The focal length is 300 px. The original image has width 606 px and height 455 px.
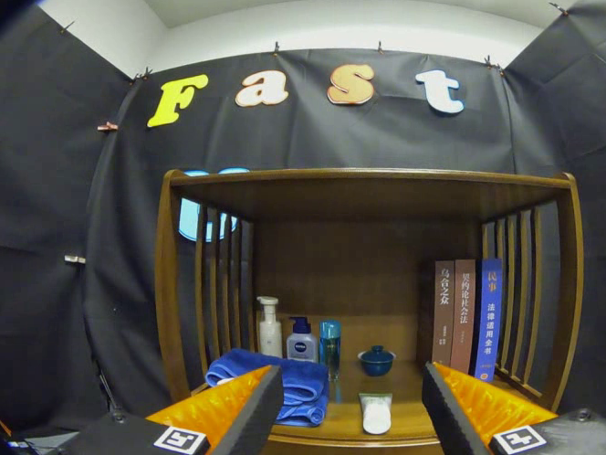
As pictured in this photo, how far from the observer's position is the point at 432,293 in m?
0.465

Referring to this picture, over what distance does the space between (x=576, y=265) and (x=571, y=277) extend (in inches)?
0.73

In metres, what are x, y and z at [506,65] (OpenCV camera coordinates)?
(1.002, -1.033, 1.080)

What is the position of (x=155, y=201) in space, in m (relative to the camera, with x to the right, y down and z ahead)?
(-0.603, -0.128, 1.109)

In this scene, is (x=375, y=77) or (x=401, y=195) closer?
(x=401, y=195)

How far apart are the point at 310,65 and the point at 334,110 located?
0.338 metres

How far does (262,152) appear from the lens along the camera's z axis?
1.101 metres

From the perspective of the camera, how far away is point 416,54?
113.9 cm

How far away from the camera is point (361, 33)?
1233 mm

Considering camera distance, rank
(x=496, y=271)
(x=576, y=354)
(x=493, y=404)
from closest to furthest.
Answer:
(x=493, y=404) → (x=496, y=271) → (x=576, y=354)

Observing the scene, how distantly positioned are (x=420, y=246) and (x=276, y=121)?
32.57 inches

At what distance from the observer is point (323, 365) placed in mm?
462

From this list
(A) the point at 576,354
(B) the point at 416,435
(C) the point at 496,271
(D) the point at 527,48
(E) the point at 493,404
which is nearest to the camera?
(E) the point at 493,404

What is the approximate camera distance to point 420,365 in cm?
51.8

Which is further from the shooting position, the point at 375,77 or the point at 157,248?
the point at 375,77

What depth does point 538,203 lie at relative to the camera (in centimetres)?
35.0

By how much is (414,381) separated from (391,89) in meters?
1.202

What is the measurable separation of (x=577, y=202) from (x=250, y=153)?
3.424ft

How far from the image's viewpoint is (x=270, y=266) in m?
0.674

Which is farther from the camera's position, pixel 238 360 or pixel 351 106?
pixel 351 106

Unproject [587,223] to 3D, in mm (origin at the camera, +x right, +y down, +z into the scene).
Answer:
(865, -37, 612)

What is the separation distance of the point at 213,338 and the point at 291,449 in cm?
25.7

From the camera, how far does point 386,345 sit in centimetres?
59.1
